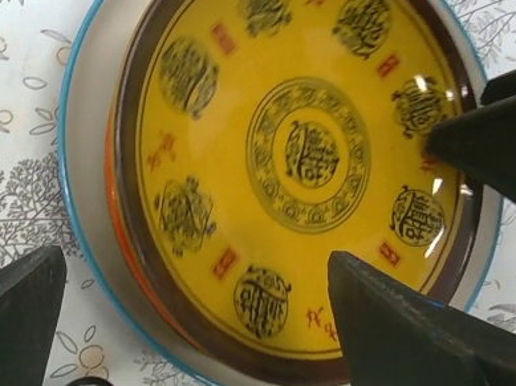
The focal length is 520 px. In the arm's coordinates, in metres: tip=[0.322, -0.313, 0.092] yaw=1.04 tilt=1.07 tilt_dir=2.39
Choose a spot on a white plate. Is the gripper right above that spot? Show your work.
White plate: at (90, 82)
Going straight down, the gripper lands at: (182, 263)
Error right in the picture ≈ -0.026 m
Error up in the picture ≈ 0.064 m
Picture right, in the arm's axes = (cos(yaw), sin(yaw)) = (cos(1.04), sin(1.04)) = (0.506, 0.862)
Picture up, in the arm's axes = (-sin(yaw), cos(yaw)) = (-0.862, 0.506)
Move = error right * picture right + error up * picture up = -0.026 * (0.506, 0.862) + 0.064 * (-0.862, 0.506) = (-0.068, 0.010) m
New position = tip + move = (0.322, -0.313) + (-0.068, 0.010) = (0.254, -0.303) m
Distance to move = sqrt((-0.068)^2 + 0.010^2) = 0.069 m
Lined up (within 0.02 m)? 0.069 >= 0.02, so no
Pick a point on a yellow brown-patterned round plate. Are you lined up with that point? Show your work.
Yellow brown-patterned round plate: at (291, 76)
Going straight down, the gripper lands at: (182, 263)
Error right in the picture ≈ 0.038 m
Error up in the picture ≈ 0.065 m
Picture right, in the arm's axes = (cos(yaw), sin(yaw)) = (cos(1.04), sin(1.04)) = (0.506, 0.862)
Picture up, in the arm's axes = (-sin(yaw), cos(yaw)) = (-0.862, 0.506)
Move = error right * picture right + error up * picture up = 0.038 * (0.506, 0.862) + 0.065 * (-0.862, 0.506) = (-0.037, 0.066) m
New position = tip + move = (0.322, -0.313) + (-0.037, 0.066) = (0.285, -0.247) m
Distance to move = sqrt((-0.037)^2 + 0.066^2) = 0.076 m
Lined up (within 0.02 m)? 0.076 >= 0.02, so no
